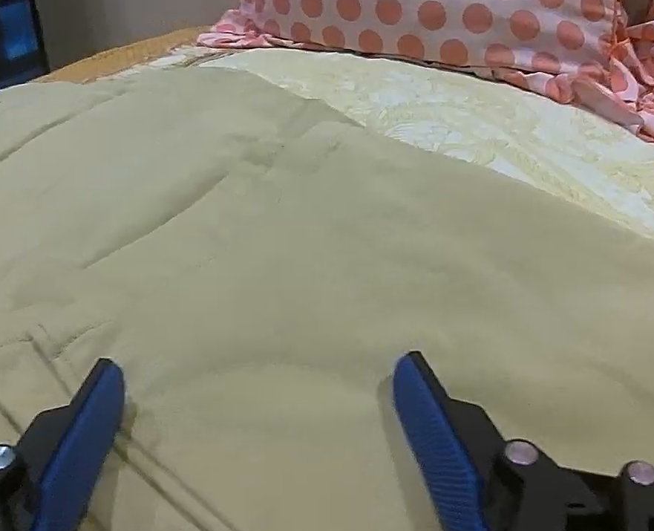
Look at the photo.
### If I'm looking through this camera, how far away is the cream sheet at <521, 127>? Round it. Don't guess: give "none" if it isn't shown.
29 centimeters

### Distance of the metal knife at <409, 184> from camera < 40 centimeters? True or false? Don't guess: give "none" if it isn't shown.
none

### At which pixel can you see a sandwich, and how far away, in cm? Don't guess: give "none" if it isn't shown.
none

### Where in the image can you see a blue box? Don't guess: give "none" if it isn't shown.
none

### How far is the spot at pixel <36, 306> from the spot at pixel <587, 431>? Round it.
19 centimeters

